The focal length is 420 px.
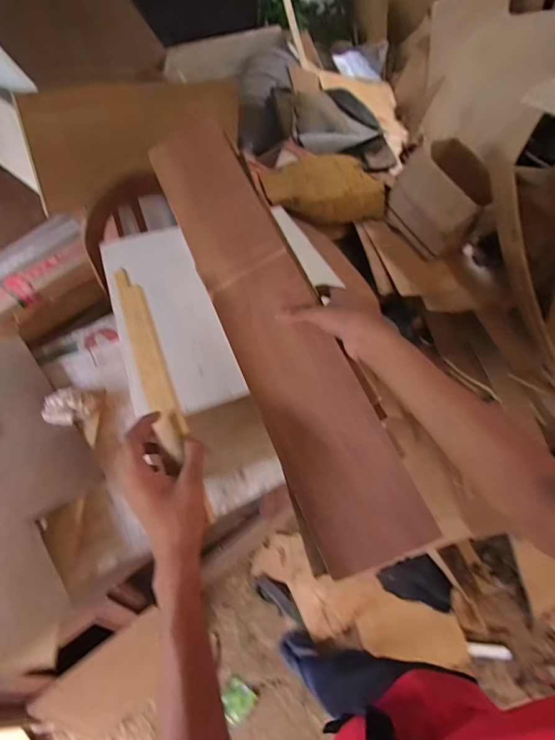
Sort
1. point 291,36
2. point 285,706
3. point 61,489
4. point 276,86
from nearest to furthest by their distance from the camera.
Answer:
point 61,489 < point 285,706 < point 276,86 < point 291,36

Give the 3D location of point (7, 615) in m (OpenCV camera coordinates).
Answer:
(-0.369, 0.335, 0.571)

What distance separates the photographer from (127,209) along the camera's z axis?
1263 millimetres

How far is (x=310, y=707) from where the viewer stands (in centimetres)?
126.8

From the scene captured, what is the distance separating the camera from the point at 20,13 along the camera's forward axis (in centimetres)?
108.9

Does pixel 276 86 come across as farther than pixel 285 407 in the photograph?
Yes

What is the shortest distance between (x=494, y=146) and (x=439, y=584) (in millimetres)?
1473

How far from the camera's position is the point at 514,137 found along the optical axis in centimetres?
130.3

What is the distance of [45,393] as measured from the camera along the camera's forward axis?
33.01 inches

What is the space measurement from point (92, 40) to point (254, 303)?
1.168m

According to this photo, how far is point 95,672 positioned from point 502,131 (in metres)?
1.981

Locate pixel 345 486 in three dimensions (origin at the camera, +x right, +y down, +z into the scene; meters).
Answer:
(0.074, 0.127, 0.458)

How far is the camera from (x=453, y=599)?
1402mm

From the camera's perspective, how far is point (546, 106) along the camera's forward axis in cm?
113.8

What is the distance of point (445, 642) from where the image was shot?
4.524 feet

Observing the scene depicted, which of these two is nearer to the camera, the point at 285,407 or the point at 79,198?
the point at 285,407

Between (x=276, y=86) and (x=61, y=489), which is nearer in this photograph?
(x=61, y=489)

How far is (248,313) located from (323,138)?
114.5 cm

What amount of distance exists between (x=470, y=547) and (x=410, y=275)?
1007mm

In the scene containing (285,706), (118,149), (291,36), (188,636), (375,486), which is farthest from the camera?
(291,36)

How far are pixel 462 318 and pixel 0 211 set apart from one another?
1656 mm

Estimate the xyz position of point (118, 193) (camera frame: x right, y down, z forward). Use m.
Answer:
(-0.462, -0.515, 1.221)

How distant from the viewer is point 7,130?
1.167 m
